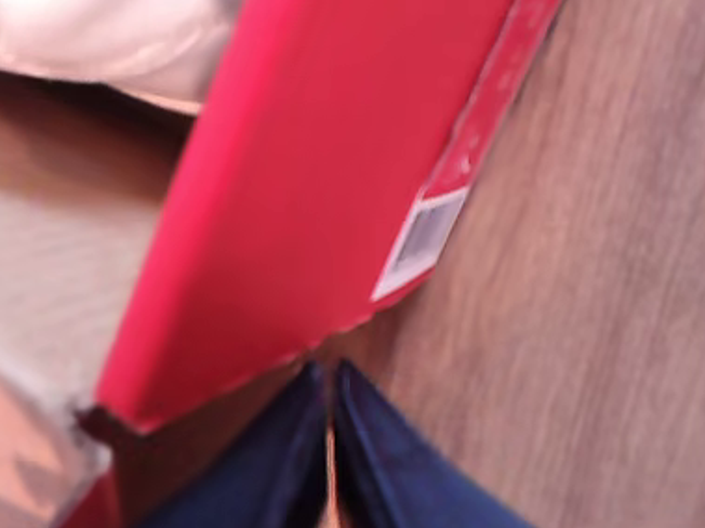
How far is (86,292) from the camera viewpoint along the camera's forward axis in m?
0.117

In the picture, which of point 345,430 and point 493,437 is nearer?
point 345,430

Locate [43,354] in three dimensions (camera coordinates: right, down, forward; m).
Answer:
(-0.038, 0.011, 0.103)

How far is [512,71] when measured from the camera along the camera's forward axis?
0.170 meters

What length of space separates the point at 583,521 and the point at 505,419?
0.027 m

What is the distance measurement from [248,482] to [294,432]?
14 millimetres

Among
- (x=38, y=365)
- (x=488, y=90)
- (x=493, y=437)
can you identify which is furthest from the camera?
(x=493, y=437)

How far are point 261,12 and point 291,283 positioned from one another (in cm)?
4.4

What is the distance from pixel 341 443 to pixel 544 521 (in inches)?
3.91

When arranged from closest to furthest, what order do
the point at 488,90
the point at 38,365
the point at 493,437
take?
the point at 38,365 < the point at 488,90 < the point at 493,437

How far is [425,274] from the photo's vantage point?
0.193 meters

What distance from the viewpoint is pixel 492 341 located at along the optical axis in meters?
0.194

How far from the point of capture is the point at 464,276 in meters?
0.195

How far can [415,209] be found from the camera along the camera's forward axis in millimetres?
156

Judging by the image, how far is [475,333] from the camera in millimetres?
196

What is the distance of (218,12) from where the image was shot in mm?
122

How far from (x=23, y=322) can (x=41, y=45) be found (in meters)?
0.043

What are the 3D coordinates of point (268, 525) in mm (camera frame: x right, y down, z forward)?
(-8, 26, 85)

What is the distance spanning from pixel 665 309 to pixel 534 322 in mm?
27

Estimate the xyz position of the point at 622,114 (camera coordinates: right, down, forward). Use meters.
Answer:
(0.056, -0.031, 0.178)

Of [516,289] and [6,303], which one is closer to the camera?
[6,303]

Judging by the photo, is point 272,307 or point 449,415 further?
point 449,415

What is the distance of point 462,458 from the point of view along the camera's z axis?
20.0 centimetres
